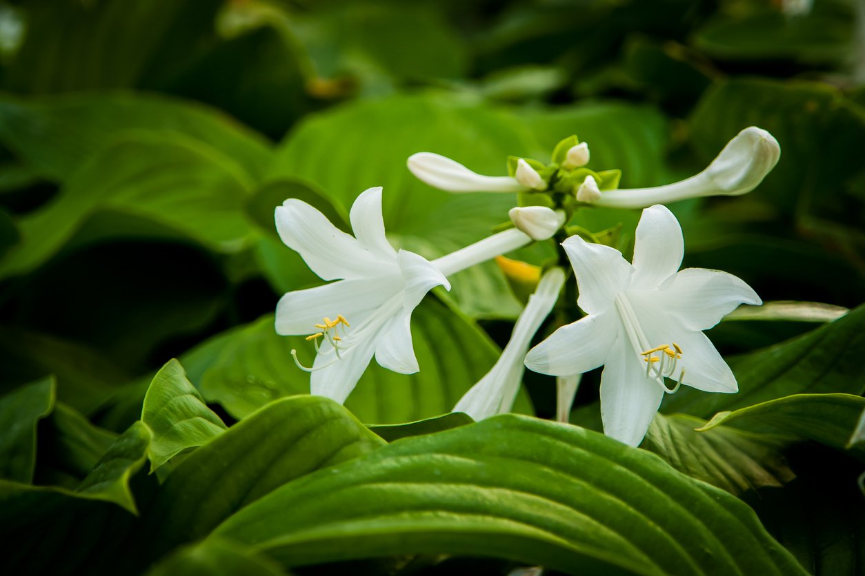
Jaw opening for the white flower seen at (642, 324)? Use a full sentence.
A gripper closing on the white flower seen at (642, 324) needs an opening of about 79 mm.
What distance separates the flower bud seen at (456, 176) from the camera? Use a full sentence.
The camera sees the flower bud seen at (456, 176) at a depth of 419 mm.
Please compute the straight-line distance between the flower bud seen at (456, 176) and the ribbed leaf seen at (176, 415). Use a full sentence.
The Euclidean distance from the flower bud seen at (456, 176) to the ribbed leaf seen at (176, 415) measures 146 mm.
Tell me the distance from the camera to the elongated flower tube seen at (361, 291). Use a full sentence.
In camera coordinates, the elongated flower tube seen at (361, 291) has a depth of 410 mm.
